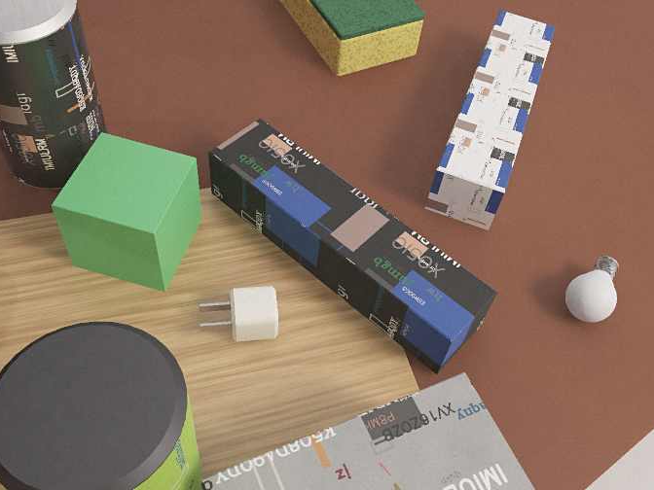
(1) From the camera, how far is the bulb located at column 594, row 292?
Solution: 41.6 cm
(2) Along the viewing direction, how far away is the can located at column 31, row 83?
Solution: 39.2 cm
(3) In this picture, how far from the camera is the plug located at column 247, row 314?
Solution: 39.2 cm
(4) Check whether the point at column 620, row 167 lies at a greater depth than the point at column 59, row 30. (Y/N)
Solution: Y
